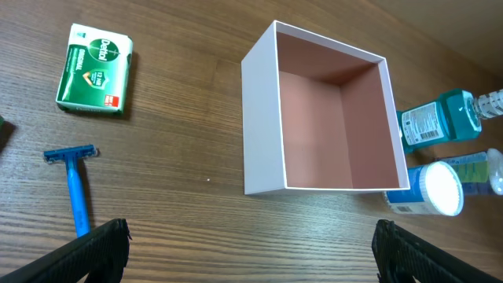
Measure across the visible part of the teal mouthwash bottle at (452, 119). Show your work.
Physical size ≈ 7.6 cm
Edge pixels: (447, 92), (457, 141)
Size in pixels = √((457 - 447)² + (141 - 92)²) = 50 px
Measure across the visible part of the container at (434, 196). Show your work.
Physical size ≈ 7.5 cm
Edge pixels: (422, 214), (425, 165)
Size in pixels = √((425 - 422)² + (214 - 165)²) = 49 px
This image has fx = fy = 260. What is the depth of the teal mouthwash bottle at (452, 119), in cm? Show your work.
Depth = focal length · physical size / size in pixels = 260 · 7.6 / 50 = 39.5 cm
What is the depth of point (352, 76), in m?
0.41
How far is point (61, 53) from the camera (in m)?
0.27
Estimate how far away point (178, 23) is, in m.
0.34
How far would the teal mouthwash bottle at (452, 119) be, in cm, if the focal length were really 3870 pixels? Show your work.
Depth = focal length · physical size / size in pixels = 3870 · 7.6 / 50 = 588.2 cm
